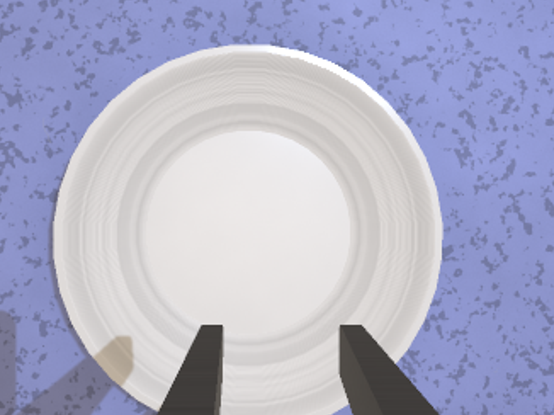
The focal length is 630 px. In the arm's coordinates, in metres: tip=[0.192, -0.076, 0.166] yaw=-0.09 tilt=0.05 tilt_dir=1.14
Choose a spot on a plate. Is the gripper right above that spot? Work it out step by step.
Plate: at (247, 230)
Spot straight below the gripper: (256, 242)
Error right in the picture ≈ -0.004 m
Error up in the picture ≈ 0.005 m
Picture right, in the arm's axes = (cos(yaw), sin(yaw)) = (cos(-0.09), sin(-0.09)) = (0.996, -0.090)
Picture up, in the arm's axes = (-sin(yaw), cos(yaw)) = (0.090, 0.996)
Move = error right * picture right + error up * picture up = -0.004 * (0.996, -0.090) + 0.005 * (0.090, 0.996) = (-0.004, 0.005) m
New position = tip + move = (0.192, -0.076) + (-0.004, 0.005) = (0.188, -0.071) m
Length of the move = sqrt((-0.004)^2 + 0.005^2) = 0.006 m
Lined up (within 0.02 m)? 0.006 < 0.02, so yes
